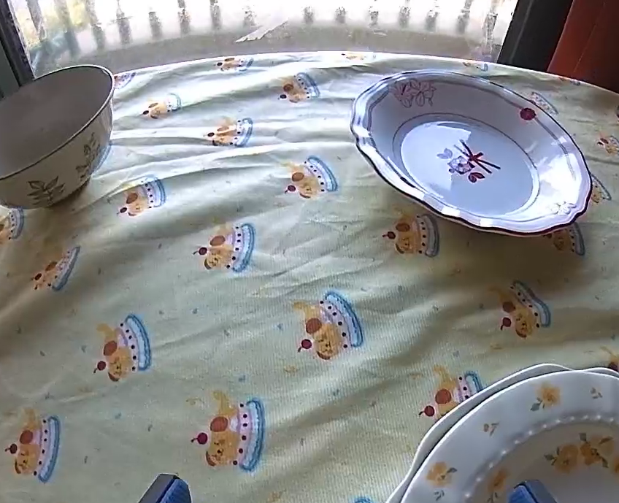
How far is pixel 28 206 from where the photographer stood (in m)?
0.270

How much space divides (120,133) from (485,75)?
34.9 centimetres

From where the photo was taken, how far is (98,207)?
30.4 cm

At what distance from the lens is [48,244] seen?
28.6 cm

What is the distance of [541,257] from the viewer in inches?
11.09

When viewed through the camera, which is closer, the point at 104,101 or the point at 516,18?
the point at 104,101

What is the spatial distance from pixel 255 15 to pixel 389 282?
2.021 metres

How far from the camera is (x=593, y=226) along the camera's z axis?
30.3 centimetres

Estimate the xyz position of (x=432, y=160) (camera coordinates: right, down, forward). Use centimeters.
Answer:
(8.9, -7.0, 32.3)

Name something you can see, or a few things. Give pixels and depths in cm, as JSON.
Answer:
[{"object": "blue-rimmed deep plate", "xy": [477, 151], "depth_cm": 33.3}, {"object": "yellow patterned cloth", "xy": [267, 301], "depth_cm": 25.7}]

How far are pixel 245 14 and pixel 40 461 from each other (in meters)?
2.104

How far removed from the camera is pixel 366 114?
31.3 cm

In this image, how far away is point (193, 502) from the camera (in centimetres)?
19.0

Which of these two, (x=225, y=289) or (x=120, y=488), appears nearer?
(x=120, y=488)

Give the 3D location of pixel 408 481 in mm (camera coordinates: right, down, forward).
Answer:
(41, 94, 165)

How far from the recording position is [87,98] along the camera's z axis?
303 mm

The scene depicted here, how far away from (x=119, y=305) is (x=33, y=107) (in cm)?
19.5

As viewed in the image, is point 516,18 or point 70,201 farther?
point 516,18
